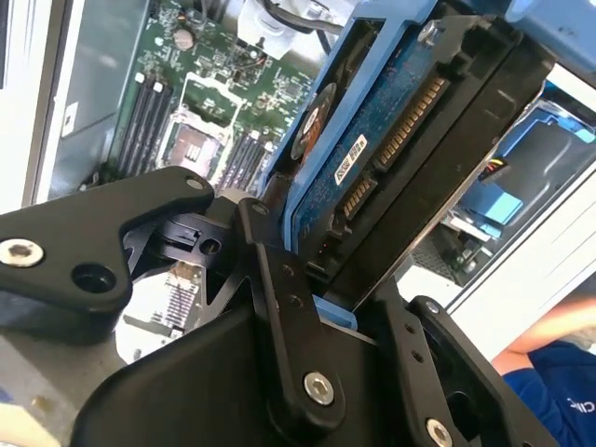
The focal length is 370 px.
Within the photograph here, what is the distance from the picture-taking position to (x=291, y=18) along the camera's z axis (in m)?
0.306

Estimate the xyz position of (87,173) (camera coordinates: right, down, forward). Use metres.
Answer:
(-0.244, -0.056, 0.427)

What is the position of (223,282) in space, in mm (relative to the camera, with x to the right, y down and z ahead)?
(-23, 19, 115)

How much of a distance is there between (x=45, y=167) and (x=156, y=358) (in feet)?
1.079

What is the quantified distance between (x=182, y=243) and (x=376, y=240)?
0.054 m

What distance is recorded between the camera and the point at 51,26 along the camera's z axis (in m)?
0.257

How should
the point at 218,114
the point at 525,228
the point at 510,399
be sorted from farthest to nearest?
the point at 218,114 → the point at 525,228 → the point at 510,399

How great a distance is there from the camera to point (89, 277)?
0.069 meters

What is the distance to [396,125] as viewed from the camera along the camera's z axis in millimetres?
92

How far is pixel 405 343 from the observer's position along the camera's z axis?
0.091 meters

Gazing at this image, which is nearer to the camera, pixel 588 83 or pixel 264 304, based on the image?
pixel 264 304

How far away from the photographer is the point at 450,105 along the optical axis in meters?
0.084

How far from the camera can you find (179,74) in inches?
16.29

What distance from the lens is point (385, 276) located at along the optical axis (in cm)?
10.5

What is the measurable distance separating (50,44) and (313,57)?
0.822ft

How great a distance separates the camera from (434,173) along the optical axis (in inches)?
3.52

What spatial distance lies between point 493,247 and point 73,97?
402 millimetres

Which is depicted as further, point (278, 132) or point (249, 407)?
point (278, 132)

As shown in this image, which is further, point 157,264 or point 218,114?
point 218,114

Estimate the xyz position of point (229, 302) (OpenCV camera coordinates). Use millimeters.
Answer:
(-18, 21, 98)

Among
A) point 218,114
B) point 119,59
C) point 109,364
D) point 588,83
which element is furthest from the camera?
point 218,114

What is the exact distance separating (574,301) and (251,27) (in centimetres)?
83.0

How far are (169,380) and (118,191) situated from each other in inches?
1.93
